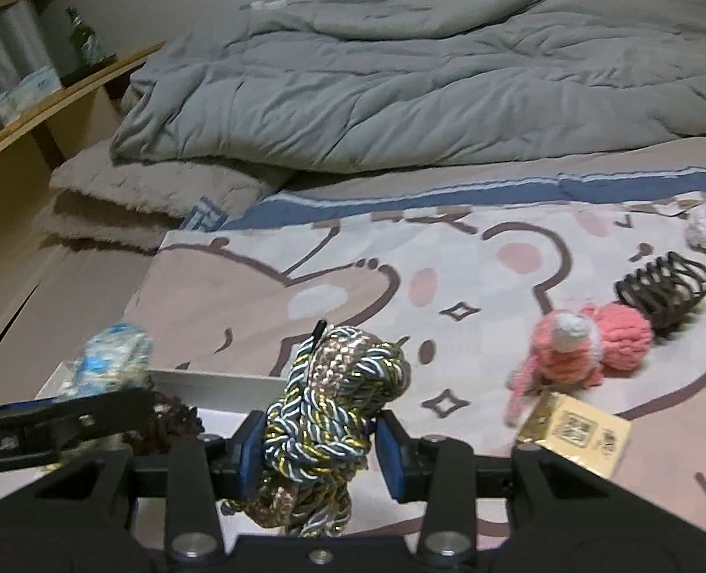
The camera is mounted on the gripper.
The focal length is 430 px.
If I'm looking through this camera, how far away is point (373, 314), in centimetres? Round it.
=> roughly 42 centimetres
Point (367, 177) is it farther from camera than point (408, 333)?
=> yes
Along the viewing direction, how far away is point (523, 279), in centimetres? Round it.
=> roughly 40 centimetres
